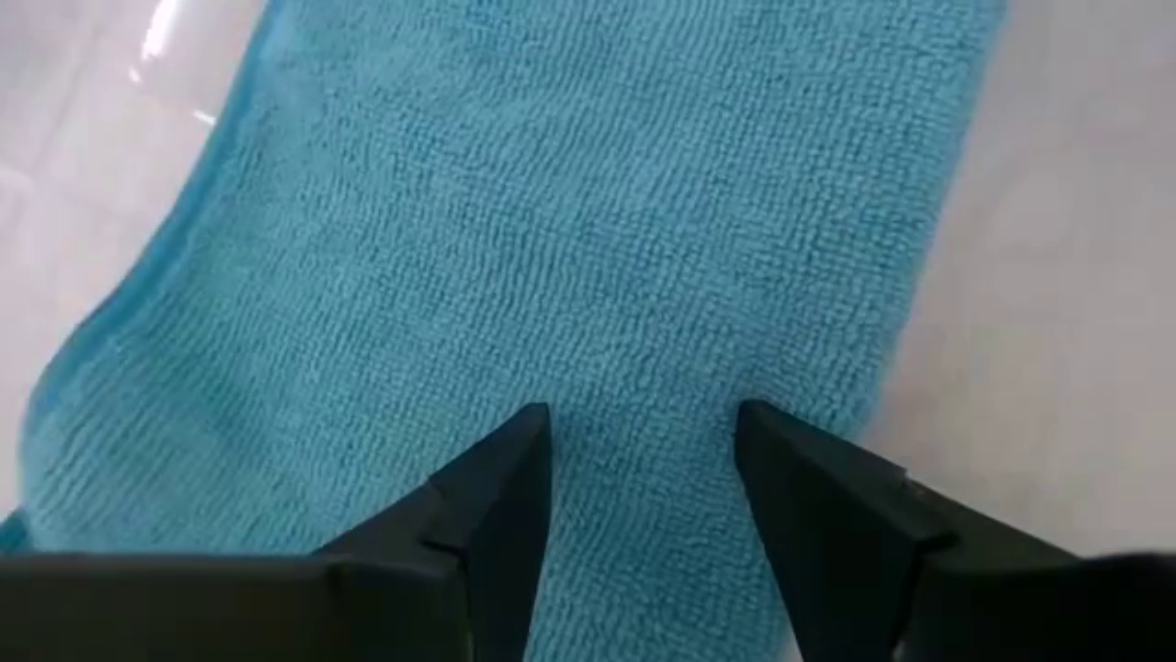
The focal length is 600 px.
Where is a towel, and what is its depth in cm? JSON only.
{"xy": [570, 203], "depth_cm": 12.4}
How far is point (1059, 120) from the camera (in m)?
0.114
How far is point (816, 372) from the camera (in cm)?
11.3
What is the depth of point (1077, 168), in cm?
11.3
